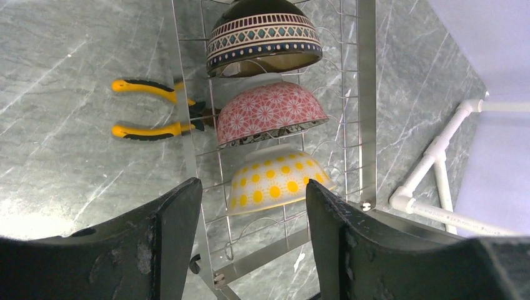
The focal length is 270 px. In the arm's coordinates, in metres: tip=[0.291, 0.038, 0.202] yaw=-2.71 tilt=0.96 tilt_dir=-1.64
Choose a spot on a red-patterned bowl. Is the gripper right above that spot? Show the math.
Red-patterned bowl: pixel (275, 109)
Spot straight below the gripper: (163, 153)
Error right in the image ~ 0.056 m
Error up in the image ~ 0.046 m
Image right, in the arm's axes = (cos(yaw), sin(yaw)) = (cos(-2.71), sin(-2.71)) = (-0.908, -0.418)
Image up, in the arm's axes = (-sin(yaw), cos(yaw)) = (0.418, -0.908)
Move = error right * image right + error up * image up = 0.056 * (-0.908, -0.418) + 0.046 * (0.418, -0.908) = (-0.032, -0.065) m
New position = tip + move = (0.291, 0.038) + (-0.032, -0.065) = (0.259, -0.027) m
Distance to move = sqrt((-0.032)**2 + (-0.065)**2) = 0.072 m
Lined up (within 0.02 m)? 0.072 >= 0.02, so no
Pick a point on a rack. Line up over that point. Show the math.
Rack: pixel (244, 240)
Spot straight below the gripper: (163, 153)
Error right in the image ~ 0.109 m
Error up in the image ~ -0.131 m
Image right, in the arm's axes = (cos(yaw), sin(yaw)) = (cos(-2.71), sin(-2.71)) = (-0.908, -0.418)
Image up, in the arm's axes = (-sin(yaw), cos(yaw)) = (0.418, -0.908)
Move = error right * image right + error up * image up = 0.109 * (-0.908, -0.418) + (-0.131) * (0.418, -0.908) = (-0.154, 0.073) m
New position = tip + move = (0.291, 0.038) + (-0.154, 0.073) = (0.137, 0.111) m
Distance to move = sqrt((-0.154)**2 + 0.073**2) = 0.170 m
Lined up already (within 0.02 m)? 0.170 >= 0.02, so no
